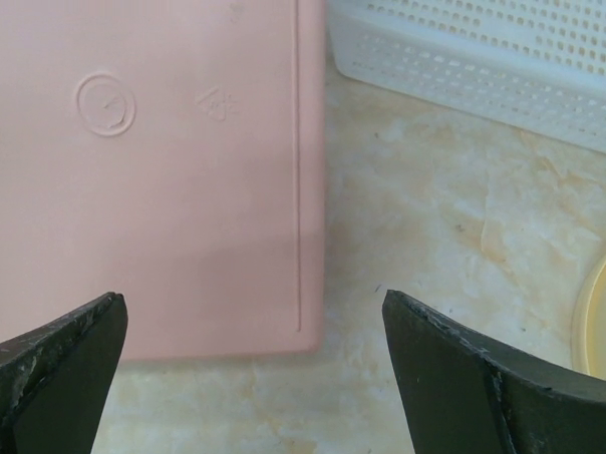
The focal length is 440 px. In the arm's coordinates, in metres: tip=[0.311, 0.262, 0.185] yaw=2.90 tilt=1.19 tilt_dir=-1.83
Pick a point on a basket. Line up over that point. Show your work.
Basket: pixel (567, 69)
Going straight down, the gripper lands at: (248, 331)
Error right in the image ~ 0.189 m
Error up in the image ~ 0.155 m
Image right, in the arm's axes = (cos(yaw), sin(yaw)) = (cos(2.90), sin(2.90)) = (-0.971, 0.239)
Image up, in the arm's axes = (-sin(yaw), cos(yaw)) = (-0.239, -0.971)
Move = error right * image right + error up * image up = 0.189 * (-0.971, 0.239) + 0.155 * (-0.239, -0.971) = (-0.221, -0.105) m
Goal = tip + move = (0.311, 0.262) + (-0.221, -0.105) = (0.090, 0.157) m
Distance to move = sqrt((-0.221)**2 + (-0.105)**2) = 0.245 m
Lined up to begin with (within 0.02 m)? 0.245 >= 0.02, so no
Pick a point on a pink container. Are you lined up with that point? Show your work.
Pink container: pixel (109, 120)
Going straight down, the gripper lands at: (248, 331)
Error right in the image ~ -0.064 m
Error up in the image ~ 0.083 m
Image right, in the arm's axes = (cos(yaw), sin(yaw)) = (cos(2.90), sin(2.90)) = (-0.971, 0.239)
Image up, in the arm's axes = (-sin(yaw), cos(yaw)) = (-0.239, -0.971)
Move = error right * image right + error up * image up = -0.064 * (-0.971, 0.239) + 0.083 * (-0.239, -0.971) = (0.042, -0.096) m
Goal = tip + move = (0.311, 0.262) + (0.042, -0.096) = (0.353, 0.166) m
Distance to move = sqrt(0.042**2 + (-0.096)**2) = 0.105 m
Lined up (within 0.02 m)? 0.105 >= 0.02, so no
